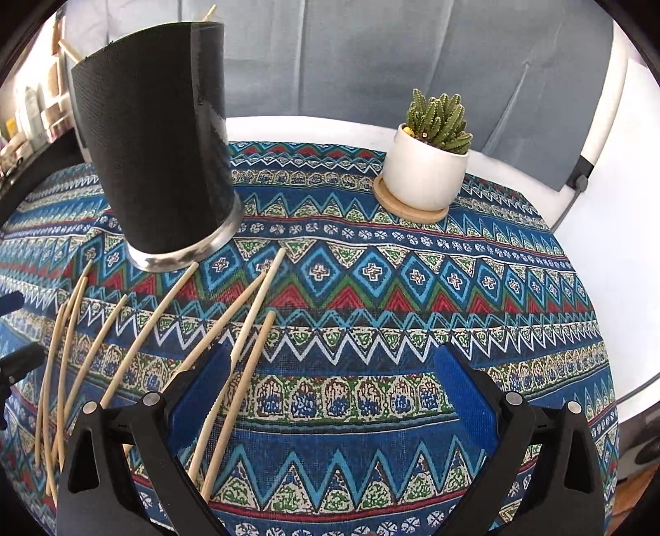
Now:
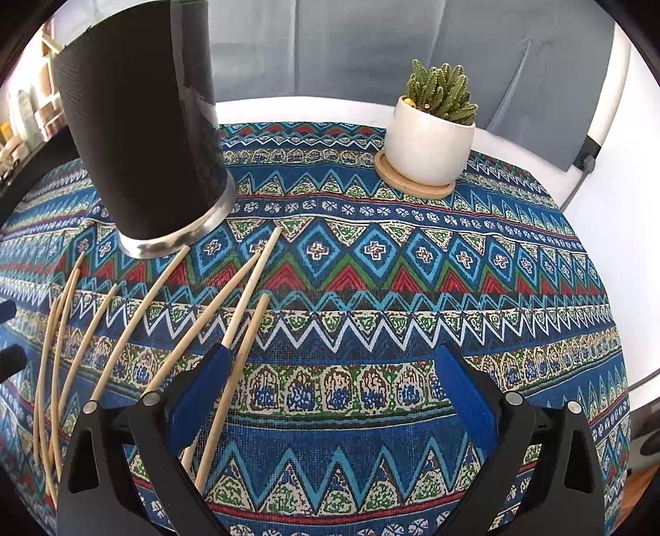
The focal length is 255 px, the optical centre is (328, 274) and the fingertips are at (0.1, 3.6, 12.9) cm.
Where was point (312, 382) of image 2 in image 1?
[314, 391]
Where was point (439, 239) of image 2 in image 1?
[432, 262]
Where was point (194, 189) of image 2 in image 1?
[205, 206]
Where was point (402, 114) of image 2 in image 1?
[401, 142]
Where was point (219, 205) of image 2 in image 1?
[226, 225]
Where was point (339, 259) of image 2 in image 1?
[339, 280]
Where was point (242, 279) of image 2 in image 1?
[249, 296]
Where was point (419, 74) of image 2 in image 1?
[418, 103]
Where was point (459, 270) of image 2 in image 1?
[449, 291]
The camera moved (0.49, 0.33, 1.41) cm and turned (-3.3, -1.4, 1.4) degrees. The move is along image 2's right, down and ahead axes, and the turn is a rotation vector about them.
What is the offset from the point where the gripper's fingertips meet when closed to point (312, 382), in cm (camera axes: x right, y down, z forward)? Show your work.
In image 1: (314, 391)
Lens distortion: small
Corrected for the turn = (314, 391) rotated by (3.3, 1.4, -1.4) degrees = (323, 374)
Disparity in x = 323 - 312 = 11 px
Pixels from centre = 323 - 328 = -5 px
Depth = (focal length * move right - pixels from centre * move ahead) / disparity = (255 * 0.49 - (-5) * 1.41) / 11 = (124.95 - (-7.05)) / 11 = 132 / 11 = 12.0 cm
Right of the camera ≈ -0.8 cm
Down from the camera ≈ 5.4 cm
Offset = (right, down, depth) - fingertips = (-0.8, 5.4, 12.0) - (0.1, 3.6, 12.9) = (-0.9, 1.8, -0.9) cm
Between the fingers? maybe
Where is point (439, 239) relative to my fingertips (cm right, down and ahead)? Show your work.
In image 1: (432, 262)
Lens distortion: small
Corrected for the turn = (432, 262) rotated by (3.3, 1.4, -1.4) degrees = (439, 244)
Disparity in y = 244 - 239 = 5 px, too small to triangulate
Depth ≈ 17.8 cm
Right of the camera ≈ 8.4 cm
Down from the camera ≈ -2.7 cm
Offset = (right, down, depth) - fingertips = (8.4, -2.7, 17.8) - (0.1, 3.6, 12.9) = (8.3, -6.3, 4.9) cm
Between the fingers? no
